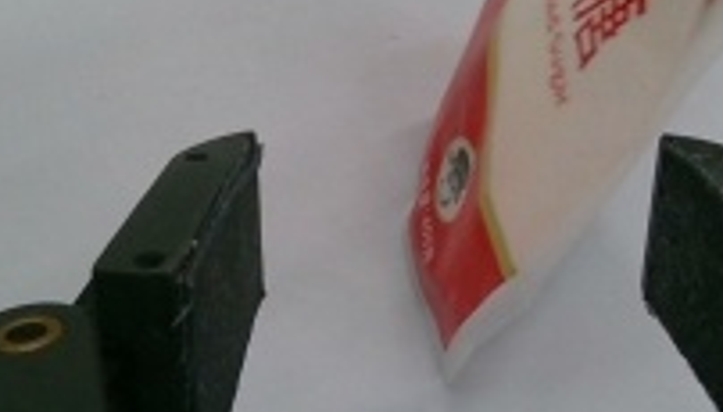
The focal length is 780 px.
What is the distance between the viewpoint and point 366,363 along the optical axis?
0.702ft

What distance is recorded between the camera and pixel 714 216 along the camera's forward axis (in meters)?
0.088

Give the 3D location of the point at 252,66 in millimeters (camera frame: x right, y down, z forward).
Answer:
(-35, -46, 253)

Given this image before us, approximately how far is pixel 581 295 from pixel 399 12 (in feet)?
0.390

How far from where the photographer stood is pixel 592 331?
0.771 ft

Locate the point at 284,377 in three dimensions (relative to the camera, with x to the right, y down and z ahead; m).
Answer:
(-0.020, 0.045, 0.207)

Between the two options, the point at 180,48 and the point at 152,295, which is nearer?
the point at 152,295

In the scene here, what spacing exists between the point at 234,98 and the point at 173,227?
16.9 cm

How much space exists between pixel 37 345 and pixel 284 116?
7.12 inches

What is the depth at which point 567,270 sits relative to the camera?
0.243 meters

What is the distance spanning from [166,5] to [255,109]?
49 millimetres

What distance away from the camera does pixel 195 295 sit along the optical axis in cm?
7.7

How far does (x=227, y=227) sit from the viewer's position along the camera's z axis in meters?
0.090

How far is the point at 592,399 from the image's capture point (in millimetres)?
224

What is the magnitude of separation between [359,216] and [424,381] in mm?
52

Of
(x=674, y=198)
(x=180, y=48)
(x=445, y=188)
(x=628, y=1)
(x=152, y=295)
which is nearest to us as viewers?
(x=152, y=295)

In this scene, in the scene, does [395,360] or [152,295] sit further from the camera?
[395,360]

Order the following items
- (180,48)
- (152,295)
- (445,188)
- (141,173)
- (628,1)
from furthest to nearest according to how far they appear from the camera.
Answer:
1. (180,48)
2. (141,173)
3. (445,188)
4. (628,1)
5. (152,295)

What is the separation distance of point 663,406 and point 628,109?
0.128m

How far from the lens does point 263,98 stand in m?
0.249

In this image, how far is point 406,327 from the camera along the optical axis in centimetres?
22.2

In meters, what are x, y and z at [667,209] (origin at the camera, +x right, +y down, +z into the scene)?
(0.040, 0.000, 0.101)

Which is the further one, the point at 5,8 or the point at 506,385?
the point at 5,8
